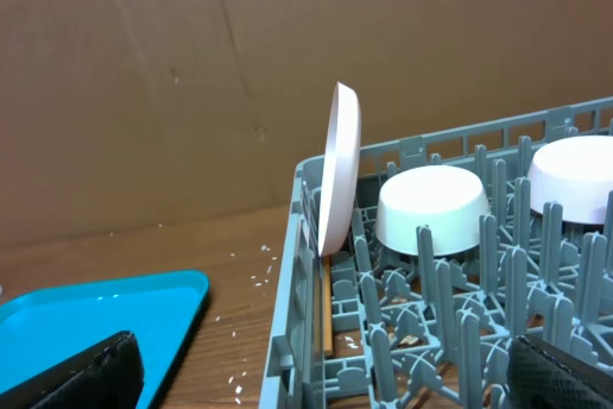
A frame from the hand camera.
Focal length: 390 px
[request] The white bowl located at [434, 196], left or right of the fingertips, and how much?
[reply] Approximately 10.0 cm right.
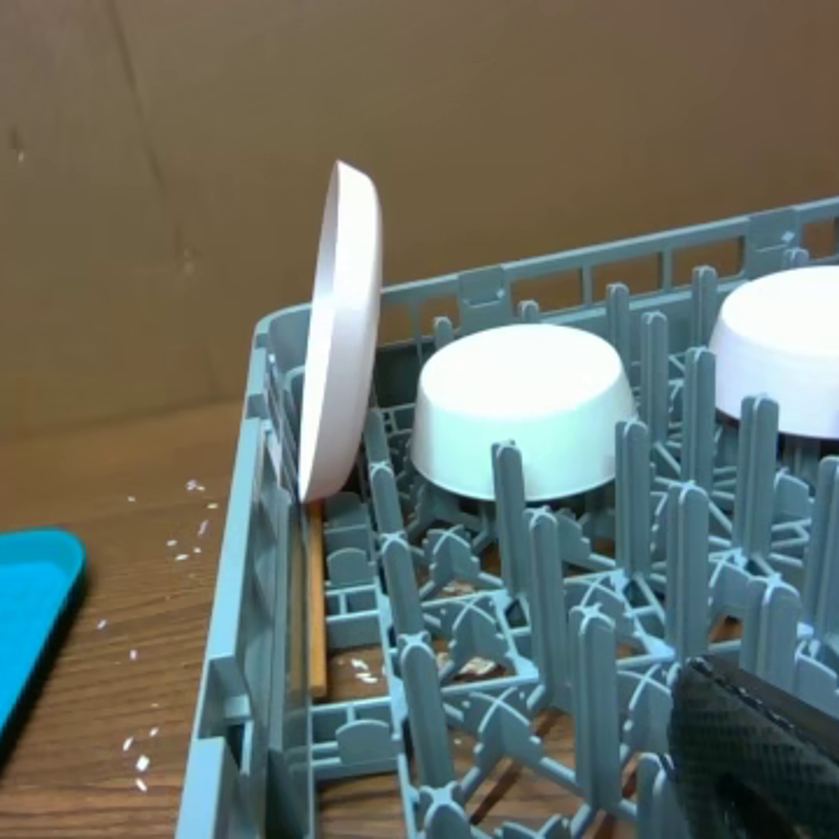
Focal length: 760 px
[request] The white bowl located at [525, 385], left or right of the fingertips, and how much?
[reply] Approximately 10.0 cm right.
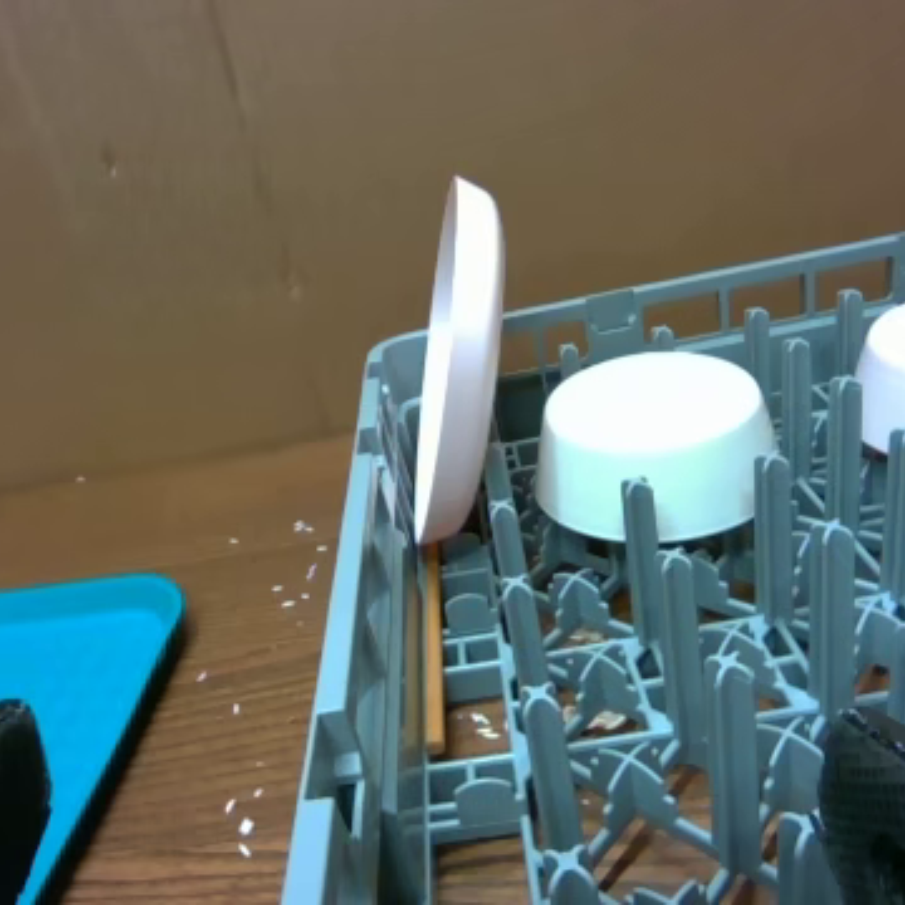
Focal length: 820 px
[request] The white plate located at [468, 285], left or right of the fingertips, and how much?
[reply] Approximately 1.4 cm right.
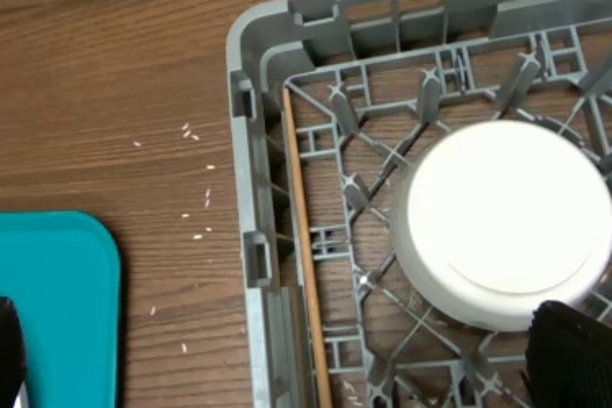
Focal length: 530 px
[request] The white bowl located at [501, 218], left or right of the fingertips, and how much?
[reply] Approximately 11.3 cm right.
